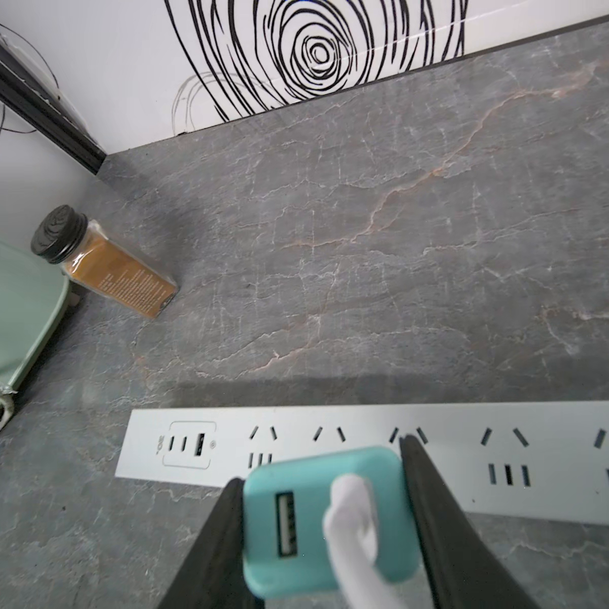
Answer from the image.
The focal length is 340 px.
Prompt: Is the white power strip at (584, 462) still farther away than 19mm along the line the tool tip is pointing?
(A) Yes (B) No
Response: (A)

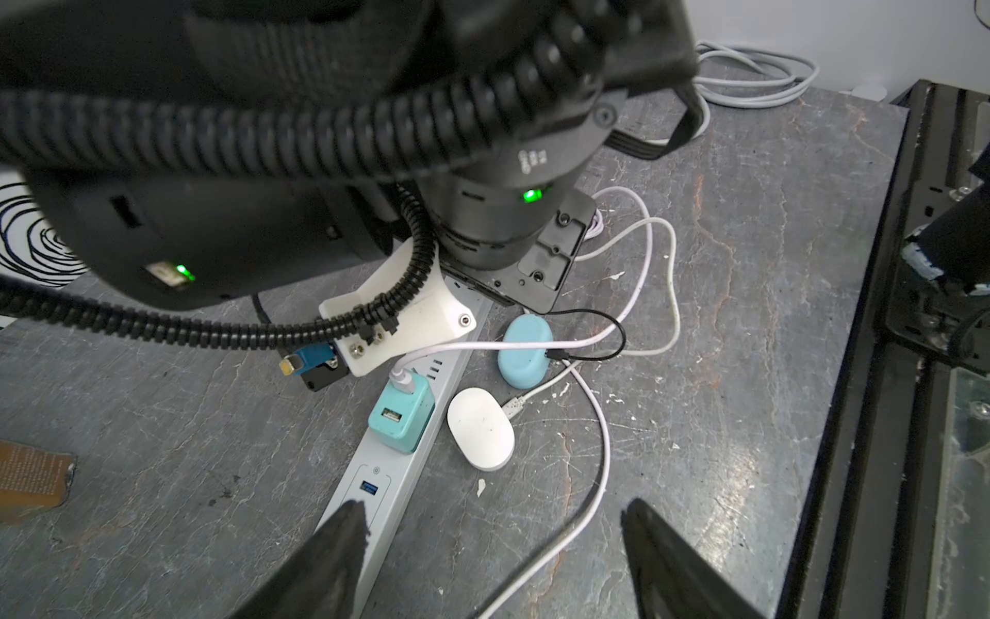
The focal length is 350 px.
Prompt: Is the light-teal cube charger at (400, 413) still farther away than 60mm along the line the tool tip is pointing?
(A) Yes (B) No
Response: (A)

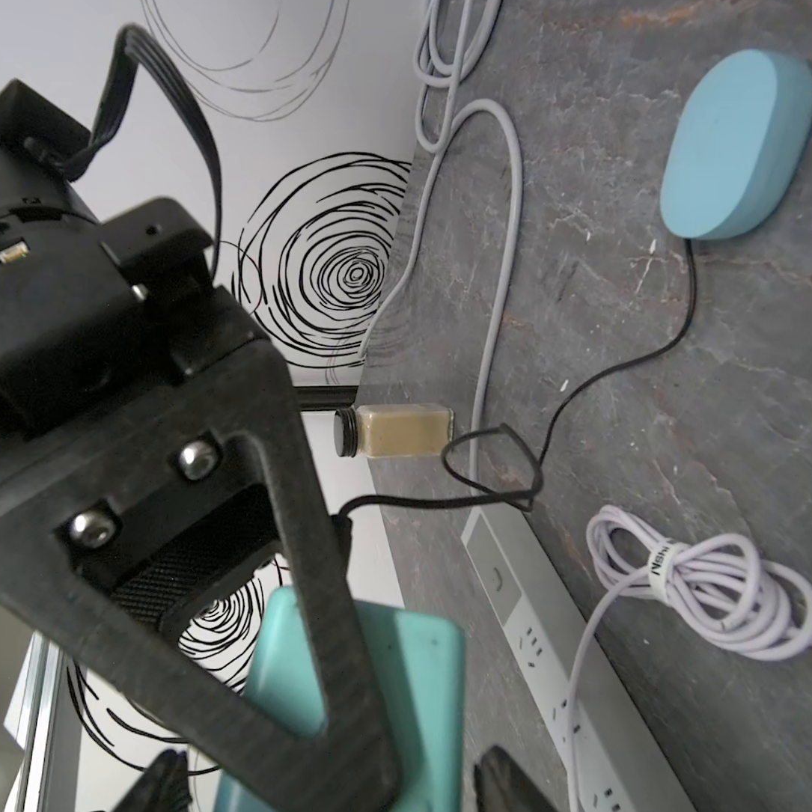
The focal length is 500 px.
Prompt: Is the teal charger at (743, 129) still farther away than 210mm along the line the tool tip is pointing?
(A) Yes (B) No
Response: (B)

